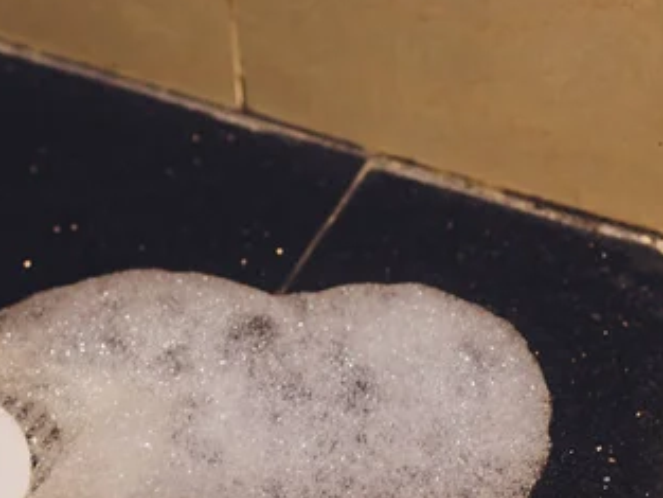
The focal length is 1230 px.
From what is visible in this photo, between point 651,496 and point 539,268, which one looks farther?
point 539,268

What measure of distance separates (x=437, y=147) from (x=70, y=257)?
0.31m

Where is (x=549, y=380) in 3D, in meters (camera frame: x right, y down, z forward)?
(0.16, 0.09, 0.88)

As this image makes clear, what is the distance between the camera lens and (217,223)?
101 cm

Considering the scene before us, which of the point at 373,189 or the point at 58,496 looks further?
the point at 373,189

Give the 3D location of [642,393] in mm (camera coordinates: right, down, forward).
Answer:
(222, 102, 870)

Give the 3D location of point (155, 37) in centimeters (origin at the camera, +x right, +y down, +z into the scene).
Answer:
(-16, -19, 109)

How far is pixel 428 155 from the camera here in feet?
3.41

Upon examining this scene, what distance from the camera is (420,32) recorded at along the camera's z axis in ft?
3.14

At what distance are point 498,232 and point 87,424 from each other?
0.37 m

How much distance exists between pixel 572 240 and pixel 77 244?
0.40 metres

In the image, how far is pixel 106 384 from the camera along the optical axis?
88cm

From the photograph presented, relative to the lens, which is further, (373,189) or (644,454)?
(373,189)

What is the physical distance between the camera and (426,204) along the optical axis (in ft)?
3.37

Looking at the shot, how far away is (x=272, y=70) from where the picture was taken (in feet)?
3.46

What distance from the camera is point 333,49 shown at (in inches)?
39.7

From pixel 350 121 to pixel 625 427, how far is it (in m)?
0.36

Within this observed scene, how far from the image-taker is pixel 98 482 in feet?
2.69

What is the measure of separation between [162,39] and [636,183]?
0.43 metres

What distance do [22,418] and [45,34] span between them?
44 cm

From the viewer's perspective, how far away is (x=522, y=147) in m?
0.99
